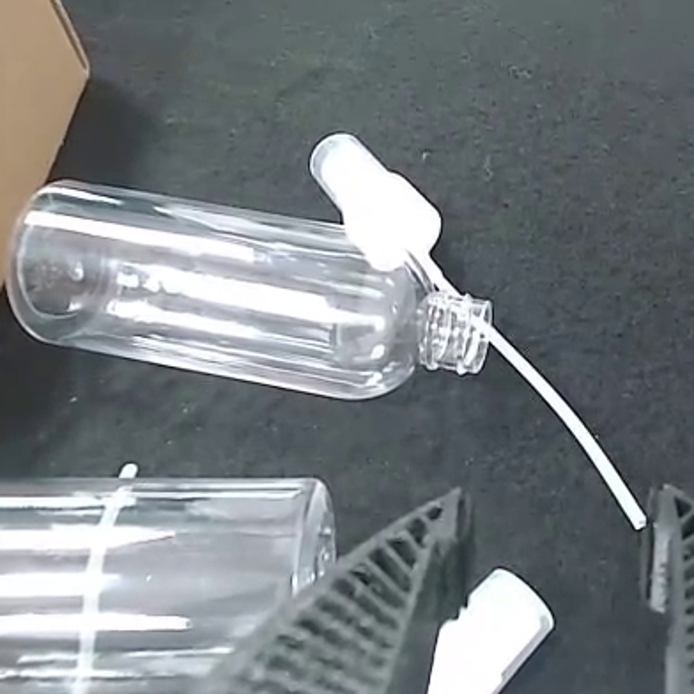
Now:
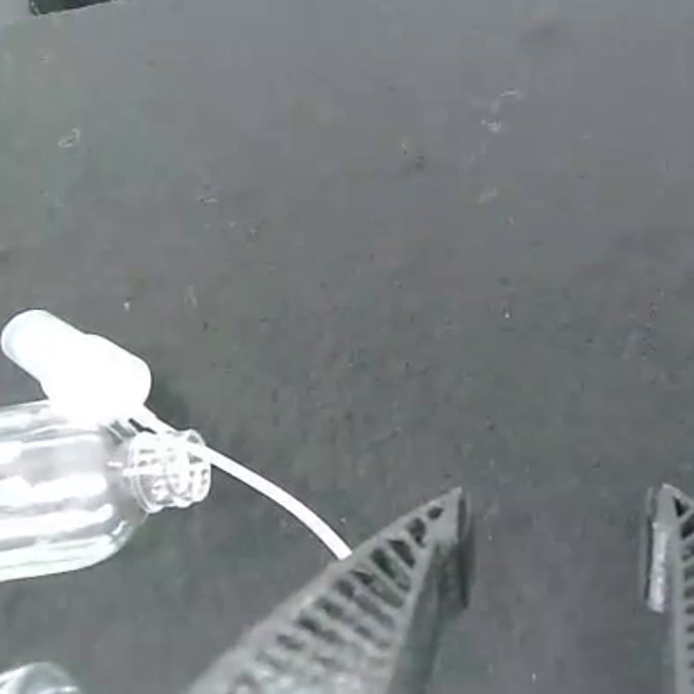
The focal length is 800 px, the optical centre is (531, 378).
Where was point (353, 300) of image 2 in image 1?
[645, 218]
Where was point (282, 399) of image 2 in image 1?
[558, 297]
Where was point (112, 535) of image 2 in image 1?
[380, 375]
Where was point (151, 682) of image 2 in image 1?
[389, 527]
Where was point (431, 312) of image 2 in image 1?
out of view
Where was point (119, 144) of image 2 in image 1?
out of view
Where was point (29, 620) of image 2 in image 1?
[286, 430]
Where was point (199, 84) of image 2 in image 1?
out of view
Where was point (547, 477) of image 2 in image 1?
out of view
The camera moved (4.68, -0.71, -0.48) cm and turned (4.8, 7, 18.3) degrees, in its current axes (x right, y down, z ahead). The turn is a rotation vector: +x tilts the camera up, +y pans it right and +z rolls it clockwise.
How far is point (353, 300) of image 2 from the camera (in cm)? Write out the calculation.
Same point in image 1: (645, 218)
Lens distortion: small
Without the rotation = (645, 218) rotated by (-4.8, -7, -18.3) degrees = (503, 275)
Disparity in x = 503 - 353 = 150 px
Pixels from centre = 503 - 531 = -28 px
Depth = (focal length * move right - pixels from centre * move ahead) / disparity = (800 * 4.68 - (-28) * (-0.48)) / 150 = (3744 - 13.44) / 150 = 3730.56 / 150 = 24.9 cm
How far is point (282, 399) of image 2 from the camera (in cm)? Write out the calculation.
Same point in image 1: (558, 297)
Lens distortion: small
Without the rotation = (558, 297) rotated by (-4.8, -7, -18.3) degrees = (446, 374)
Disparity in x = 446 - 282 = 164 px
Pixels from centre = 446 - 531 = -85 px
Depth = (focal length * move right - pixels from centre * move ahead) / disparity = (800 * 4.68 - (-85) * (-0.48)) / 164 = (3744 - 40.8) / 164 = 3703.2 / 164 = 22.6 cm
